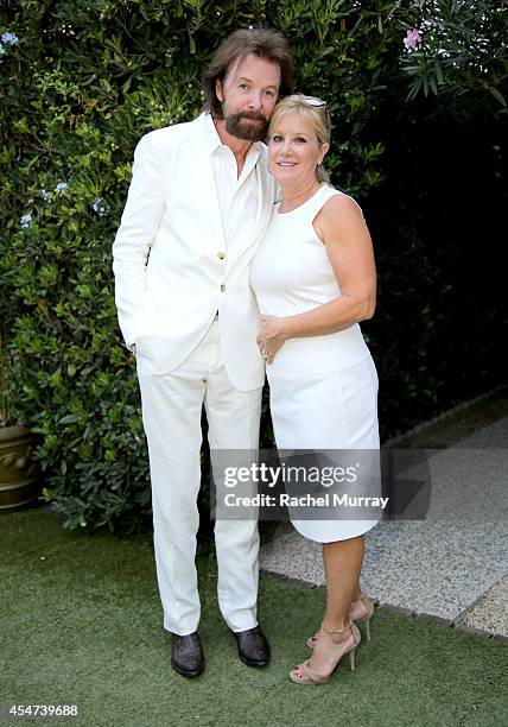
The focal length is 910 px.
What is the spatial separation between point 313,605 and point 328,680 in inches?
22.4

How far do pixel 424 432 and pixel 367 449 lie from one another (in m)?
3.05

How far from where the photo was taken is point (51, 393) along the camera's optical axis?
171 inches

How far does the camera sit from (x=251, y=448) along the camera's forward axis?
3.07 meters

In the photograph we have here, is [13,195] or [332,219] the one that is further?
[13,195]

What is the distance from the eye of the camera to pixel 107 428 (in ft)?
13.1

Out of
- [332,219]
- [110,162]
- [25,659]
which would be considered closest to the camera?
[332,219]

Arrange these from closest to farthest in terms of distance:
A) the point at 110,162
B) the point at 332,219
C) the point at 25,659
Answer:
the point at 332,219
the point at 25,659
the point at 110,162

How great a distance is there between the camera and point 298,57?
358cm

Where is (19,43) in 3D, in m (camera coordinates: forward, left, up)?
(4.11, 1.06, 1.44)

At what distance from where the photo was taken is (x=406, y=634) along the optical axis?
324 centimetres

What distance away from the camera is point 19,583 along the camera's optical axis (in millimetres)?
3760

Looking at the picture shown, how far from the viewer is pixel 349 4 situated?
357 centimetres

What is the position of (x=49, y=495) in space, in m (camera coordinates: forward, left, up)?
(4.26, 0.96, -0.62)

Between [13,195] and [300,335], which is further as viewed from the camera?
[13,195]

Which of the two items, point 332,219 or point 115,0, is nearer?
point 332,219

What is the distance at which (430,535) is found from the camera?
4.18 meters

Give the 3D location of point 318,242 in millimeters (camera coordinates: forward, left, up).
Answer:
(2697, -191, 356)

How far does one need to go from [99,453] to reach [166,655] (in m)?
1.20

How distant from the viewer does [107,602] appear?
3.58 metres

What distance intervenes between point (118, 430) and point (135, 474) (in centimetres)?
21

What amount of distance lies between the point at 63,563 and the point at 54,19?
237 centimetres

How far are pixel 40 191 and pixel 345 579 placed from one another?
7.51ft
